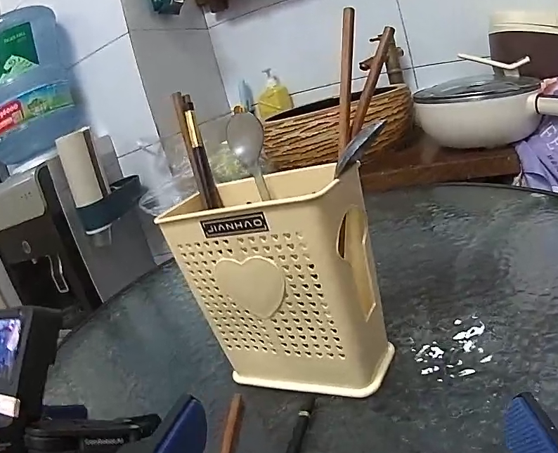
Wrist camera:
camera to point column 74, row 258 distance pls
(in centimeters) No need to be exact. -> 95
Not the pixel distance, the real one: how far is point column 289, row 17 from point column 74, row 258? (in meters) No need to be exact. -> 0.91
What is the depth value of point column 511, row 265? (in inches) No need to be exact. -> 15
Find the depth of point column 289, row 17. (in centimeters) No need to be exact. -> 123
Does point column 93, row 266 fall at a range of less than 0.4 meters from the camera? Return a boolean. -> false
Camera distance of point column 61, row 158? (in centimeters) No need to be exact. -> 91
